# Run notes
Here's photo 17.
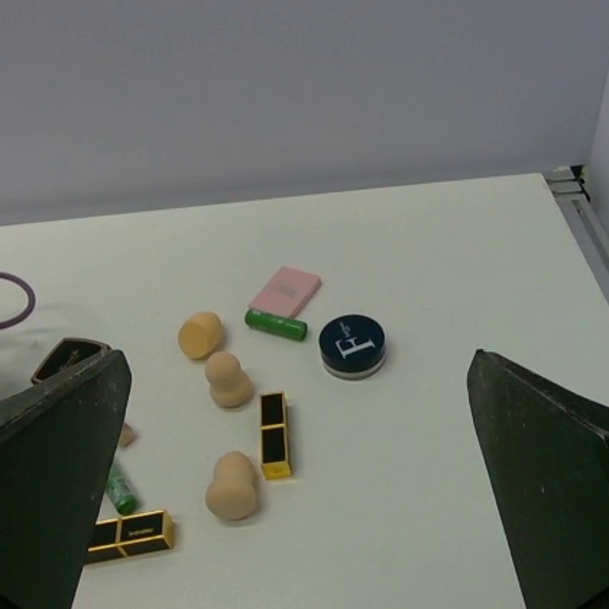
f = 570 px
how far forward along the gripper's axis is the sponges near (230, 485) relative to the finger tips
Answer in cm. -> 8.7
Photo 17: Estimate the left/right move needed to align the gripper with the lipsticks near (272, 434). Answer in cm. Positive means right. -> -1.9
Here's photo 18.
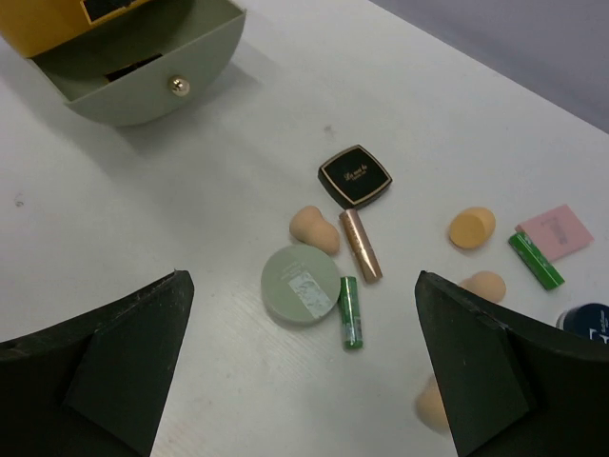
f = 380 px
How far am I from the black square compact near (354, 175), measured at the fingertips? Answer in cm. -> 28.9
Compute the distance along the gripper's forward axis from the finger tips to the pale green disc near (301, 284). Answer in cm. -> 10.9
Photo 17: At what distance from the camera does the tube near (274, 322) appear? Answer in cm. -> 59.1
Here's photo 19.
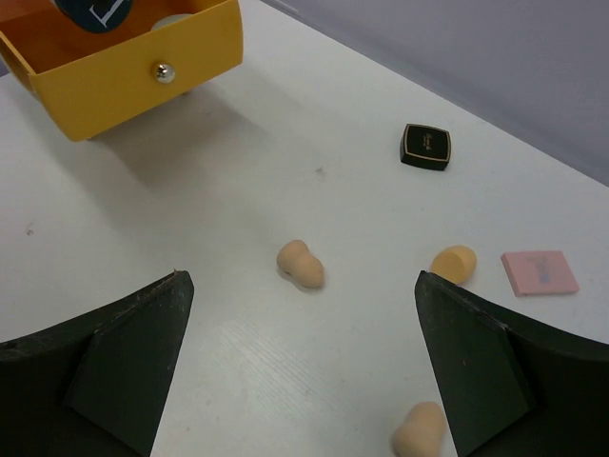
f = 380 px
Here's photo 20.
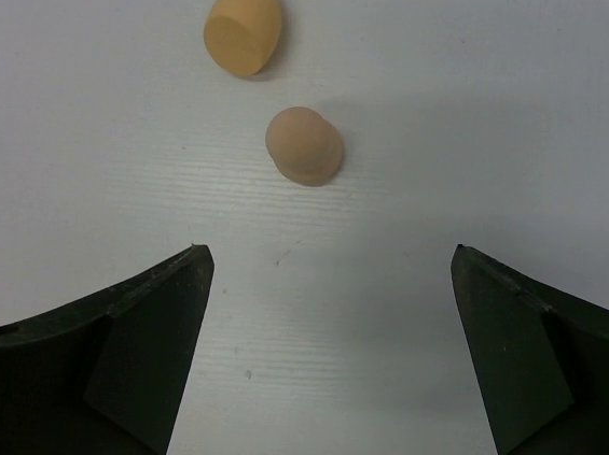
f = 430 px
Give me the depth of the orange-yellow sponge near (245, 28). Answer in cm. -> 22.1
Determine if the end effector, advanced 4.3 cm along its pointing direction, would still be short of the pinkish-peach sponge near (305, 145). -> Yes.
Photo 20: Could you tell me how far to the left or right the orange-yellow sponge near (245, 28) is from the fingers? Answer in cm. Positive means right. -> -4.5
